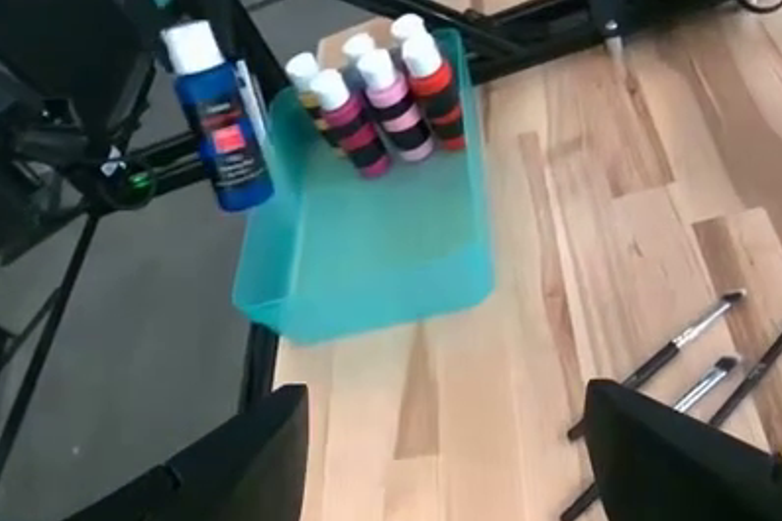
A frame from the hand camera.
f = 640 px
Operator question: is the magenta paint bottle at <388, 91> on the right of the gripper? (Y/N) -> N
is the white cap at <185, 38> on the gripper's right side
(Y/N) -> N
side-to-side offset of the dark blue bottle at <209, 91> from fingertips
Use centimeters. Use a full sentence. -> Relative to the jaws, the side-to-side position of the dark blue bottle at <209, 91> is 10.9cm to the left.
How far is the magenta paint bottle at <388, 91> in front of your fingers, counting only the gripper's forward direction, in centimeters? Use a full sentence. -> In the gripper's forward direction, the gap from the tips to the magenta paint bottle at <388, 91> measures 44.0cm.
What is the depth value of the white cap at <185, 38>, in centimeters? Use a full sentence. -> The white cap at <185, 38> appears at a camera distance of 31.6cm.
